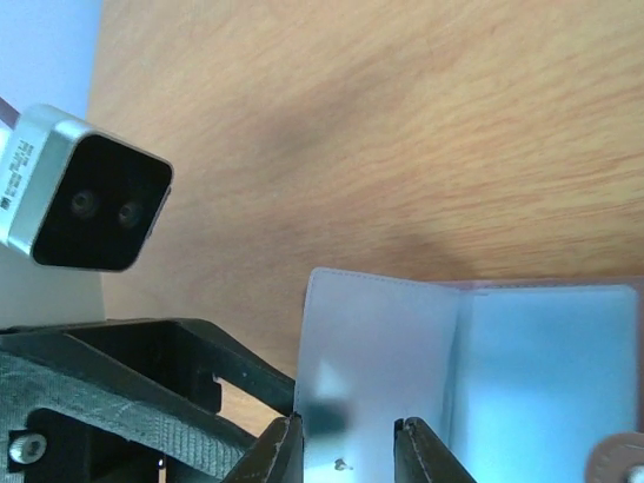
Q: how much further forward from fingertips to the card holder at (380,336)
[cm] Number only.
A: 4.3
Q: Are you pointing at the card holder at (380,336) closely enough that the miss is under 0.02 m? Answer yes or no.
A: yes
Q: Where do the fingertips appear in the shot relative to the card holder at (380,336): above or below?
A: below
